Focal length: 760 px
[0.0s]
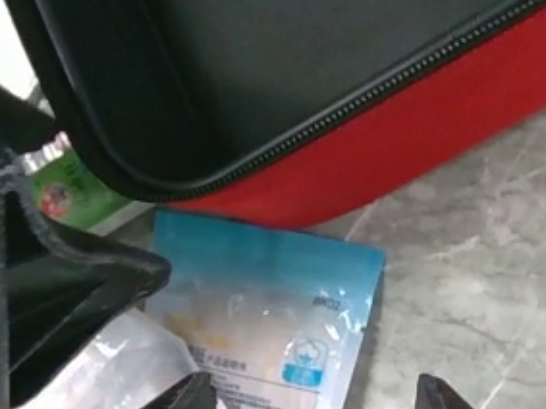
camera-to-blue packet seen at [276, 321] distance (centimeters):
28.0
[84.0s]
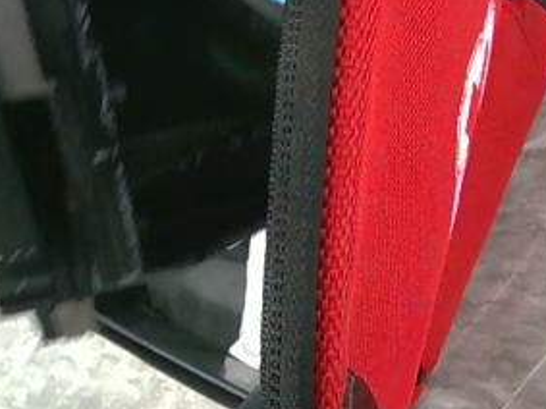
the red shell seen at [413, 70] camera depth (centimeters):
13.6
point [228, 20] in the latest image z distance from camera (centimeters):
15.1
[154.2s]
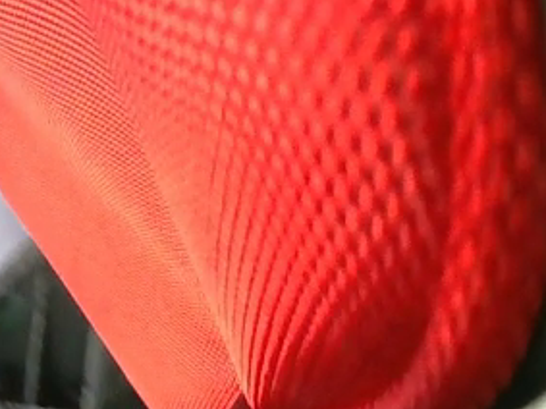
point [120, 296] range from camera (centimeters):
18.9
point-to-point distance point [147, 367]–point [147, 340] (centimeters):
1.2
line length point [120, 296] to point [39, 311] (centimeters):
10.4
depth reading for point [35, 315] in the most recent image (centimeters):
28.1
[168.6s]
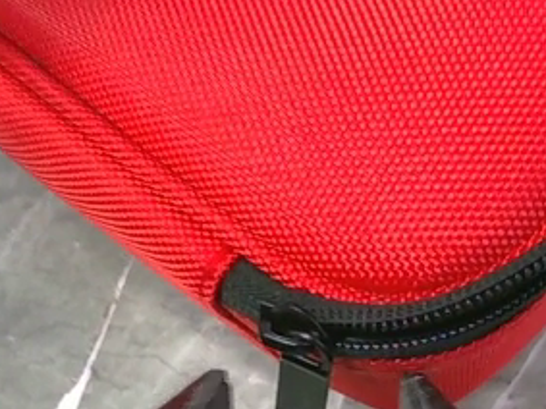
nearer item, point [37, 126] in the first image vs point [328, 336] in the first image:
point [328, 336] in the first image
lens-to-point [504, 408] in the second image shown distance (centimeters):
35.1
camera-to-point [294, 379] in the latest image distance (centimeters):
13.7
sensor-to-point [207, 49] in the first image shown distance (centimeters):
31.1
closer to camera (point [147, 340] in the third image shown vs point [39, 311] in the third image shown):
point [147, 340] in the third image shown
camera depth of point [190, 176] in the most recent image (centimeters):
14.4
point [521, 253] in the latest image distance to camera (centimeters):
12.1
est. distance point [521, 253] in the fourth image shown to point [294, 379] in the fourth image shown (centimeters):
4.7
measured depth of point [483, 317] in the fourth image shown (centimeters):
12.1
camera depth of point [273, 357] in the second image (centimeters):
11.3
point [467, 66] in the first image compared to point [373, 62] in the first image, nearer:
point [467, 66] in the first image
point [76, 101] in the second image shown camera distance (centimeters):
12.9
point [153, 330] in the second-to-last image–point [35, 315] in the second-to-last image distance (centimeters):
11.5
